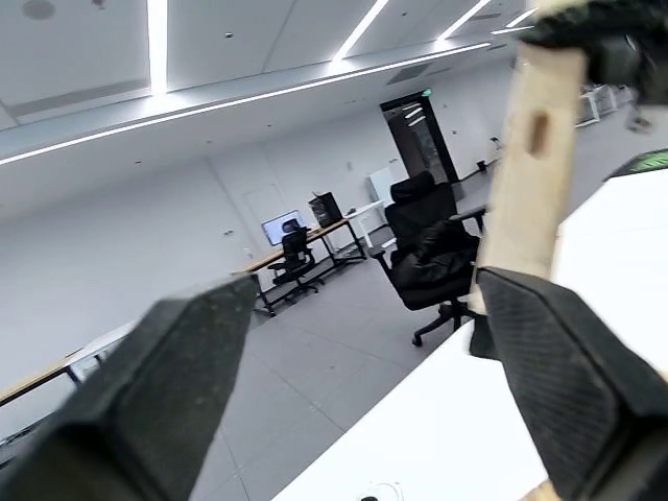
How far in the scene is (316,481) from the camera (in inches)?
16.62

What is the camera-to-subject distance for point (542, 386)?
0.068 meters

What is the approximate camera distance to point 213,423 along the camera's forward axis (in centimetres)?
7.6

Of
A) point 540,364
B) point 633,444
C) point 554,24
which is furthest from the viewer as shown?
point 554,24

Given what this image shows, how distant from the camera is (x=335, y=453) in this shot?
1.487 ft

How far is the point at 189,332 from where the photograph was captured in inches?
2.69

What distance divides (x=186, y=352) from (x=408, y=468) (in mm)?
402

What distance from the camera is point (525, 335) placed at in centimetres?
7.3

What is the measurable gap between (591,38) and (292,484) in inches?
21.52

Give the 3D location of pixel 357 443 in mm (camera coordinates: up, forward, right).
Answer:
(-251, 454, 21)

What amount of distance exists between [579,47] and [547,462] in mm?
225

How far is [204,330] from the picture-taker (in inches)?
2.86

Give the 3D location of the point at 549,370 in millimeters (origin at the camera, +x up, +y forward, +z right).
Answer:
(-21, 65, 42)

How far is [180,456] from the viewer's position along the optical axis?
6.5 centimetres

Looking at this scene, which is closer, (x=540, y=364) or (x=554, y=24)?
(x=540, y=364)

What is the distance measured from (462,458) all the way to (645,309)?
319 mm

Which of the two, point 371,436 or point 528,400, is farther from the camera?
point 371,436
